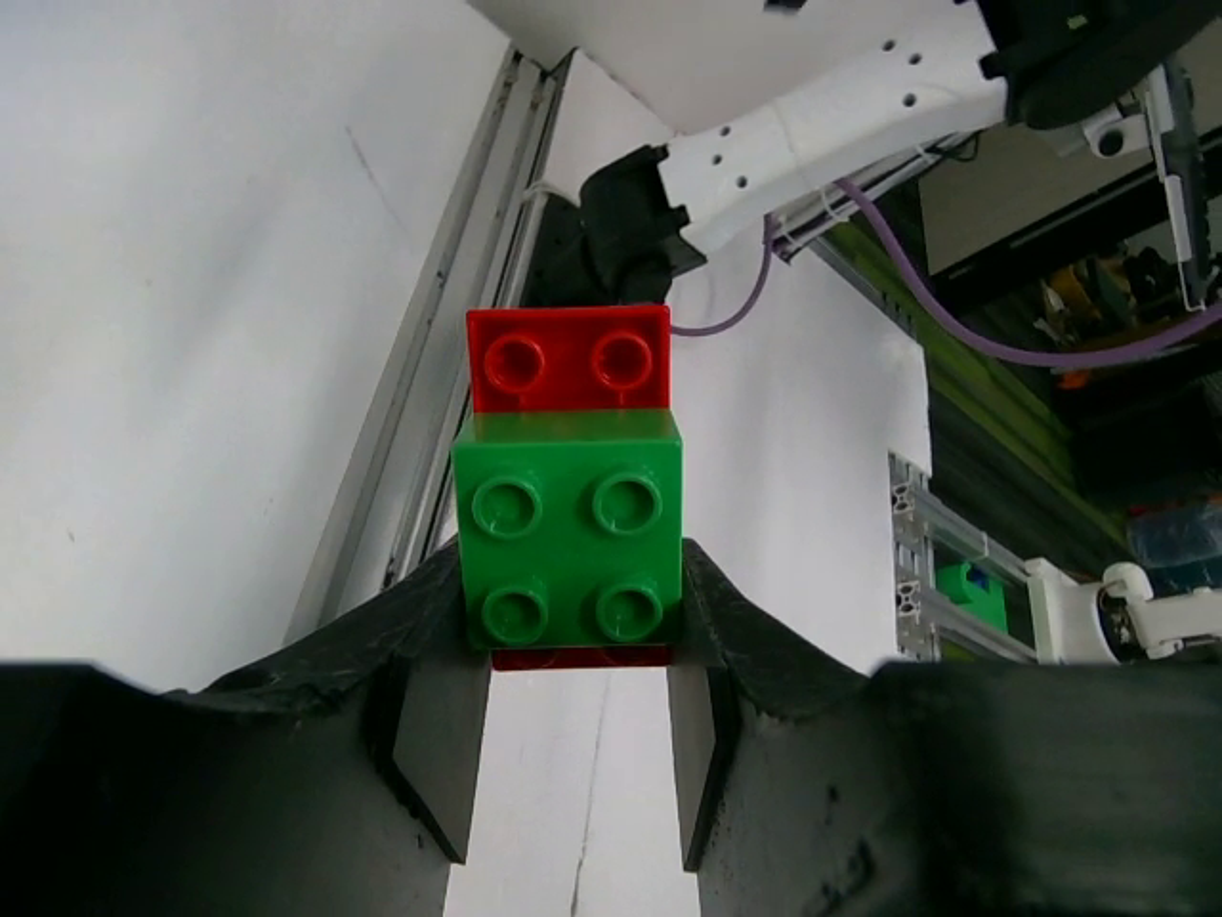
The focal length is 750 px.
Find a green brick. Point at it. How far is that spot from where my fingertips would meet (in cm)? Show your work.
Where the fingertips would meet: at (580, 549), depth ~ 14.9 cm
Green brick: at (569, 497), depth ~ 10.8 cm
Ahead = object depth - fingertip depth = 10.8 - 14.9 = -4.1 cm
Right of the fingertips ~ 0.0 cm
Down from the fingertips ~ -1.2 cm
Distance = sqrt(ahead**2 + right**2 + down**2) = sqrt((-4.1)**2 + 0.0**2 + (-1.2)**2) = 4.3 cm
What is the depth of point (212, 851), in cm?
5.1
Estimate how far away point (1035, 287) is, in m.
4.350
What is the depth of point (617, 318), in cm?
11.7
